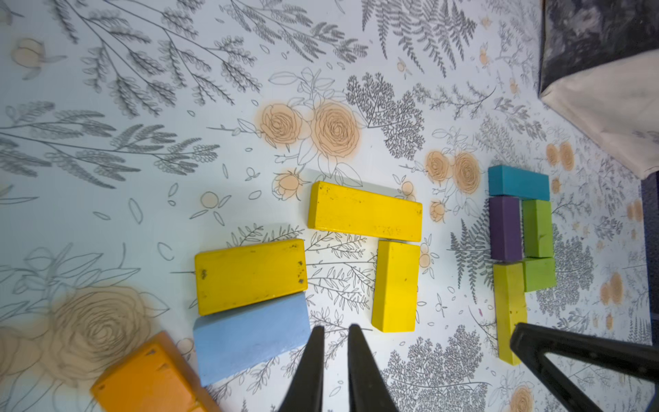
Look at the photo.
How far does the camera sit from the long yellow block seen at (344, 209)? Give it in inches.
I'd say 6.2 inches.
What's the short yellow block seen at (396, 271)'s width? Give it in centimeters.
My estimate is 3.2 centimeters.
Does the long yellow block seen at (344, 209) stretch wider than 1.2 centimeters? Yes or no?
Yes
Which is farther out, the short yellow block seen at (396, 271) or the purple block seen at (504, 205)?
The purple block is more distant.
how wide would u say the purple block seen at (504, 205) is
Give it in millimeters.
Probably around 32 millimeters.
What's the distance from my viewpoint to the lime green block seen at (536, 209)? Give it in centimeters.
Estimated at 25.7 centimeters.
